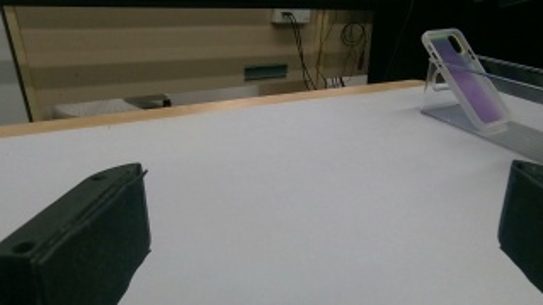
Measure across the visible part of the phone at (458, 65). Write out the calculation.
Physical size ≈ 15.2 cm
Edges: (436, 31), (498, 128)
Apparent size = √((498 - 436)² + (128 - 31)²) = 115 px
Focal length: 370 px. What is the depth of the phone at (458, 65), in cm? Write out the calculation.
Depth = focal length × physical size / apparent size = 370 × 15.2 / 115 = 48.9 cm
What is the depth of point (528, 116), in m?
0.502
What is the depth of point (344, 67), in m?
1.841
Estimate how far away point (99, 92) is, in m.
1.361
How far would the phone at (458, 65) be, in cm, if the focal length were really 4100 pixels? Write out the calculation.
Depth = focal length × physical size / apparent size = 4100 × 15.2 / 115 = 541.9 cm
